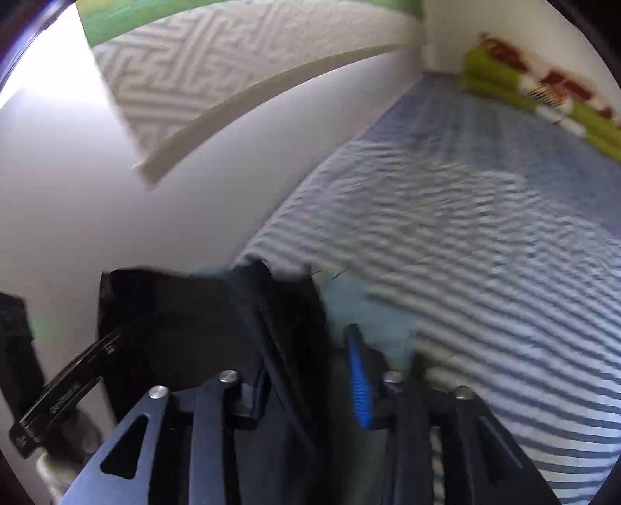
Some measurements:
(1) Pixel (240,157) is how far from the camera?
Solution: Pixel (240,157) is at a depth of 30.0 cm.
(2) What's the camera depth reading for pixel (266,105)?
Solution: From the viewpoint of this photo, pixel (266,105) is 29.2 cm away.
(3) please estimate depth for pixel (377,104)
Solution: Seen from the camera, pixel (377,104) lies at a depth of 55.3 cm.
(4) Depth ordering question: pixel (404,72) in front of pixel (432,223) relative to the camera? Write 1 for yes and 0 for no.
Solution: 0
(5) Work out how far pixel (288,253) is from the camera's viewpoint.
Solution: Pixel (288,253) is at a depth of 34.8 cm.
